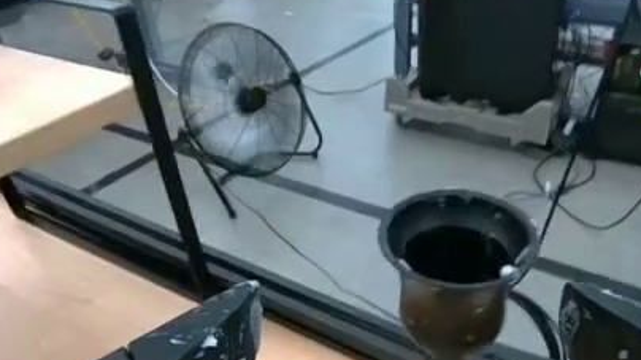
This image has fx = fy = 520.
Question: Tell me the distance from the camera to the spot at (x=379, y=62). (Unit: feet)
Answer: 10.1

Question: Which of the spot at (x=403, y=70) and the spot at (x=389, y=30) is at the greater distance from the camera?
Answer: spot at (x=389, y=30)

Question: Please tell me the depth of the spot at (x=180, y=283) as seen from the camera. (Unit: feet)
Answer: 1.1

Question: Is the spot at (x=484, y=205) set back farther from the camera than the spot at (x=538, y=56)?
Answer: no

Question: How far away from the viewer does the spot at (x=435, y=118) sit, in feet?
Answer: 7.2

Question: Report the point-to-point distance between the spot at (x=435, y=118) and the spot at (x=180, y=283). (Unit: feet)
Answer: 6.5

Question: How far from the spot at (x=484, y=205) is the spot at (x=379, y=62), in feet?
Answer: 10.1

